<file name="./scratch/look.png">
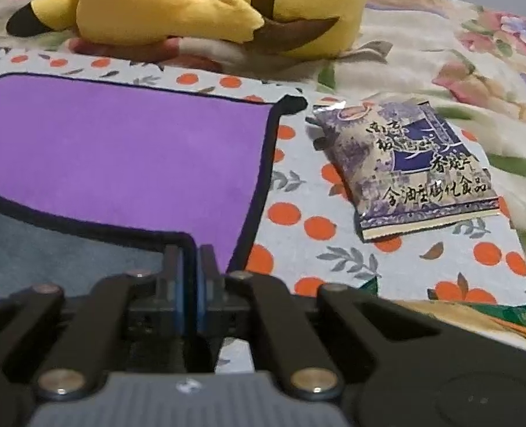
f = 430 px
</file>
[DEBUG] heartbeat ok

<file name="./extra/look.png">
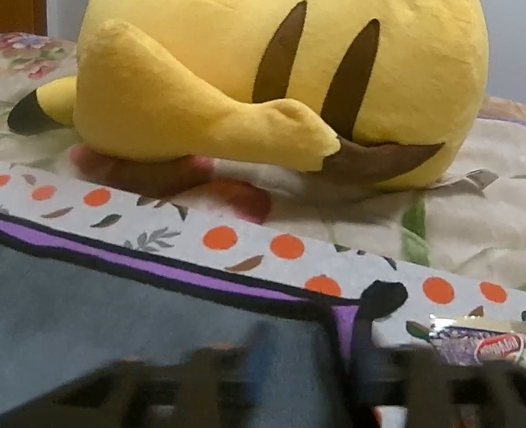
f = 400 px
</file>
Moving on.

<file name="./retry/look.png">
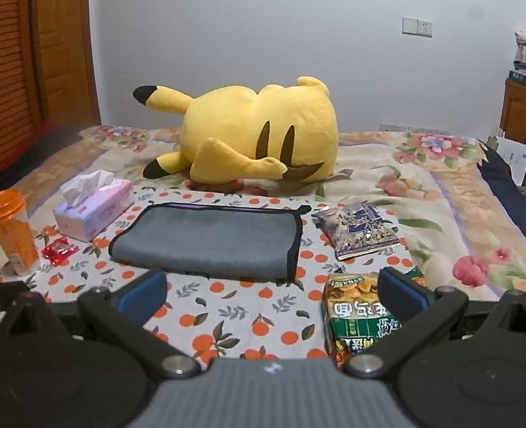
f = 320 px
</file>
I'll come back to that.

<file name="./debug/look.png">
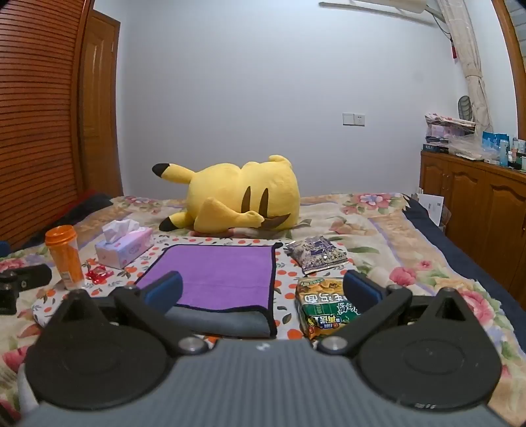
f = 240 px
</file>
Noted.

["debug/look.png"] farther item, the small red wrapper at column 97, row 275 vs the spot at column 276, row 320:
The small red wrapper at column 97, row 275.
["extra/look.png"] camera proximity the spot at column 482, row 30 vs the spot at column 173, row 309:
The spot at column 173, row 309.
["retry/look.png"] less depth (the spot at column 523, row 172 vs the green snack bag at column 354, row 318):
The green snack bag at column 354, row 318.
